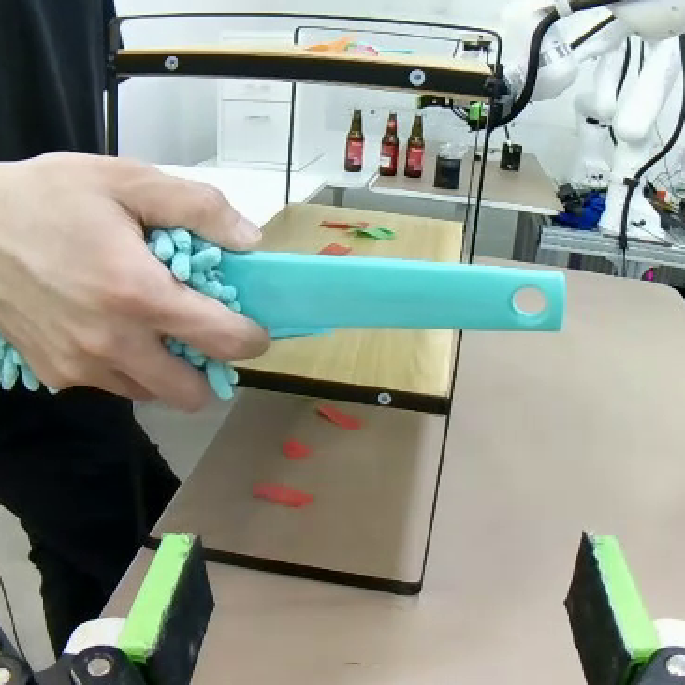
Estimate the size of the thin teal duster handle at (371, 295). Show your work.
Physical size: about 12.8 cm
Edges: (237, 289), (564, 306)
Size in pixels = sqrt((564 - 237)^2 + (306 - 289)^2) = 327 px
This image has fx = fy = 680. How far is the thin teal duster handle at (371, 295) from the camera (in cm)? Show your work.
Distance from the camera = focal length * physical size / size in pixels = 680 * 12.8 / 327 = 26.6 cm
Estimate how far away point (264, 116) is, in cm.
204.5
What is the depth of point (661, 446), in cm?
65.6
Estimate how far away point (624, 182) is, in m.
1.992
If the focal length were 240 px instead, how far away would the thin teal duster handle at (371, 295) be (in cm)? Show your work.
Distance from the camera = focal length * physical size / size in pixels = 240 * 12.8 / 327 = 9.4 cm
